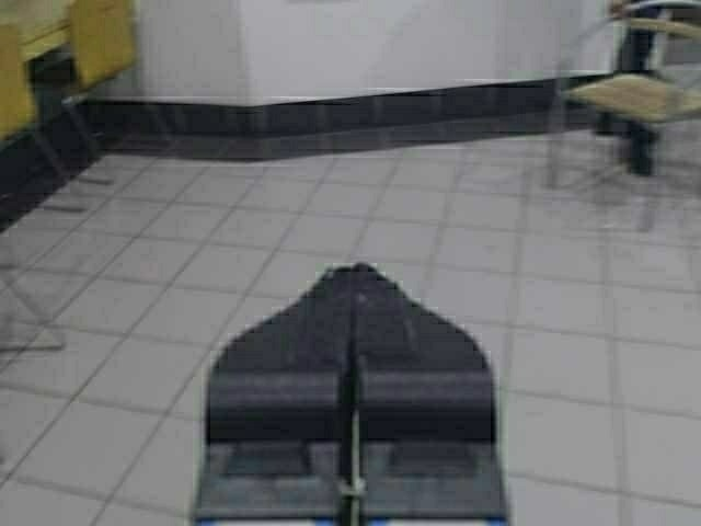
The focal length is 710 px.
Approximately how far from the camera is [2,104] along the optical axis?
87.18 inches

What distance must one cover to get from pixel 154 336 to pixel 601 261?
4.390 feet

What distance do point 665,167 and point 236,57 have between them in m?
1.737

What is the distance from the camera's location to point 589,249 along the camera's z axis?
221.3 centimetres

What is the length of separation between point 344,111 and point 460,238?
965 millimetres

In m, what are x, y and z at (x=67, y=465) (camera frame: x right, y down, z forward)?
(-0.716, 0.499, 1.600)

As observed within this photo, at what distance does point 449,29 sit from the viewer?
9.309 ft

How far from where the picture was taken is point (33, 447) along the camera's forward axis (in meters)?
1.651

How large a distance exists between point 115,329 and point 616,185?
176.0 cm

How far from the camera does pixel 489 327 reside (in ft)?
6.312

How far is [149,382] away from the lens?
1810mm

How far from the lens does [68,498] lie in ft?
4.997

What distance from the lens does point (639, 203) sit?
8.015 feet

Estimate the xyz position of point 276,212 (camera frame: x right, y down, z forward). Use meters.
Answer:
(-0.374, -0.123, 2.511)

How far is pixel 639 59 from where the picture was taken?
2.541m

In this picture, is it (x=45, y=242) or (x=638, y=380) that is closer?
(x=638, y=380)

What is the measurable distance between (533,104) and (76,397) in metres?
2.161

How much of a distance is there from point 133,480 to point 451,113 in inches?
80.10

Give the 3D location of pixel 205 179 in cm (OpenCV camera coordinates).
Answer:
(-68.8, -26.3, 274.9)

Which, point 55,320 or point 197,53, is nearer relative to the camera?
point 55,320
